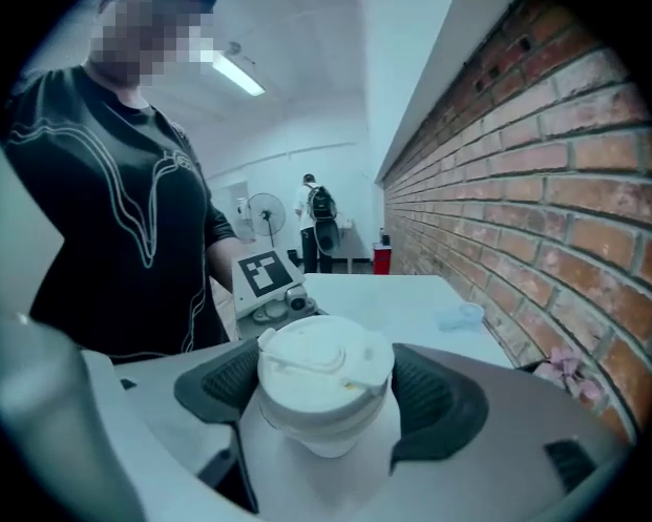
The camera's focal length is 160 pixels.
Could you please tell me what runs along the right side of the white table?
A brick wall.

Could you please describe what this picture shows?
A gripper's dark jaws are around a white lidded container near a white table, with a person in a black shirt on the left, another person wearing a backpack near a fan in the background, and a brick wall on the right.

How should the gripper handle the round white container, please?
Grip it gently around its sides and keep it upright so the lid stays in place.

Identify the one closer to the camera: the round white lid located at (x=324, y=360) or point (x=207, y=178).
the round white lid located at (x=324, y=360)

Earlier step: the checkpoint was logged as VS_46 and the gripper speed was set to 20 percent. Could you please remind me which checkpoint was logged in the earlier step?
The checkpoint was logged as VS_46.

